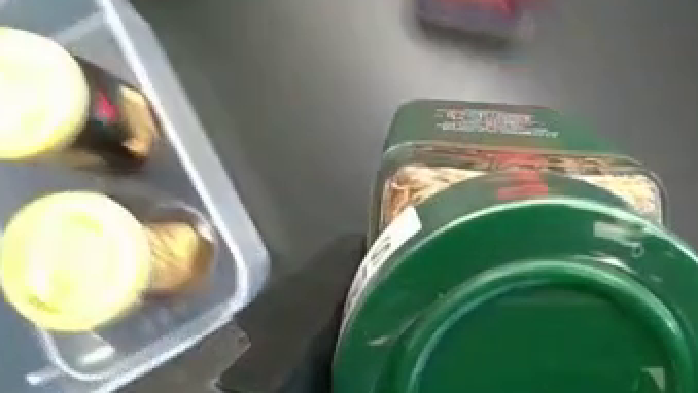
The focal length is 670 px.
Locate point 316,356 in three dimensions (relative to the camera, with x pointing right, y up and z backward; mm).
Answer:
(-3, -18, -76)

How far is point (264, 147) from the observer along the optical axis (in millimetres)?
375

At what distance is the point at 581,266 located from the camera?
0.213 ft

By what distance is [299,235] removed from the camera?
0.370 meters

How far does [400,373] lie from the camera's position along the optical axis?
2.72 inches

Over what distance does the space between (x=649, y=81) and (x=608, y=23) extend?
1.58 inches

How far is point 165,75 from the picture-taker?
0.361 m

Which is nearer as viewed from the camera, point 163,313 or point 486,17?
point 486,17

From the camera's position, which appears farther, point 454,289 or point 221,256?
point 221,256

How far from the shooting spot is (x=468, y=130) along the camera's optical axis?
0.114 metres

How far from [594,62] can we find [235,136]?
0.203m

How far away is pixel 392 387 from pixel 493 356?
0.43 inches

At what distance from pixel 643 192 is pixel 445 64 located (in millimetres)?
284

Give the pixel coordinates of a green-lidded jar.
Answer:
[540, 352]

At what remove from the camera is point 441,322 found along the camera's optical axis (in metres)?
0.067

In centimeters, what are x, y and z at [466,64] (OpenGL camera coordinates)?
(6.6, 7.3, -36.5)

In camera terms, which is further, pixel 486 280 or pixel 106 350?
pixel 106 350

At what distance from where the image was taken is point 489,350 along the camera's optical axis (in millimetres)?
68
